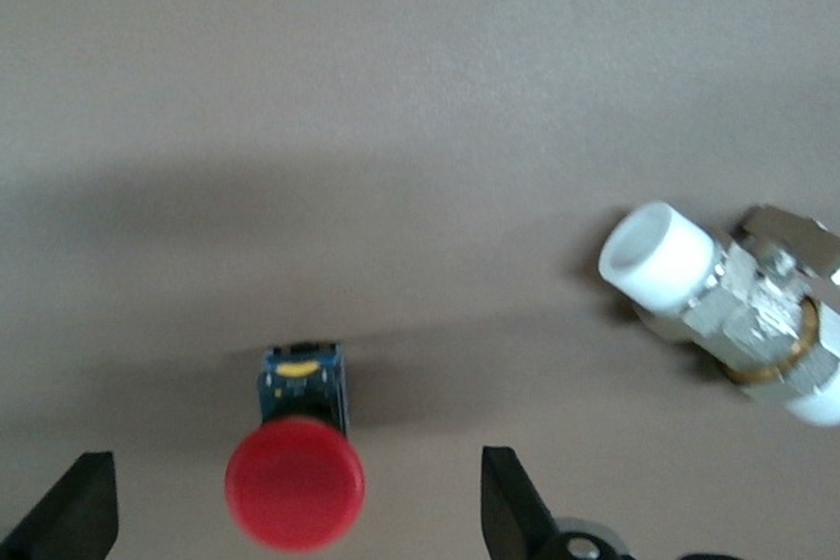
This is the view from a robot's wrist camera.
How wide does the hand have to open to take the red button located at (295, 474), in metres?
Best guess: 0.038 metres.
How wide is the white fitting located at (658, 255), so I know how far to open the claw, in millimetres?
34 millimetres or so.
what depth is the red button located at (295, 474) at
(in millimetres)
Looks like 169 millimetres.
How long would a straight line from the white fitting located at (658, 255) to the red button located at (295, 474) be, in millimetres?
Looks like 136 millimetres.
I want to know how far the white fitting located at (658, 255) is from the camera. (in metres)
Its depth is about 0.204 metres.
